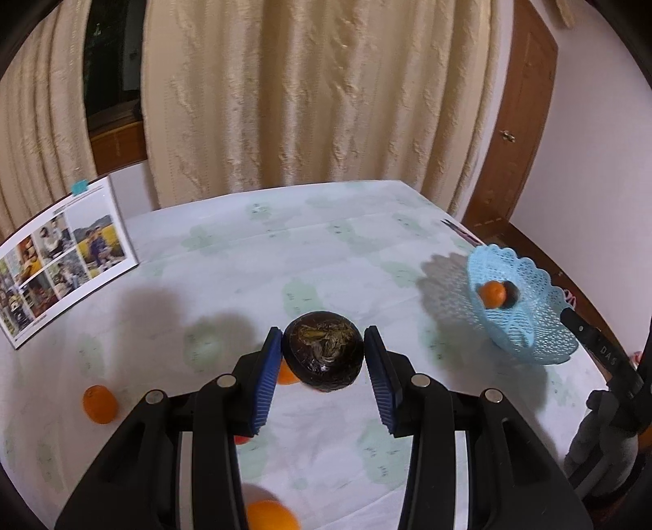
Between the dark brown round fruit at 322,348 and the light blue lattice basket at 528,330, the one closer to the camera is the dark brown round fruit.
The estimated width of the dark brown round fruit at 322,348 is 1.6 inches.
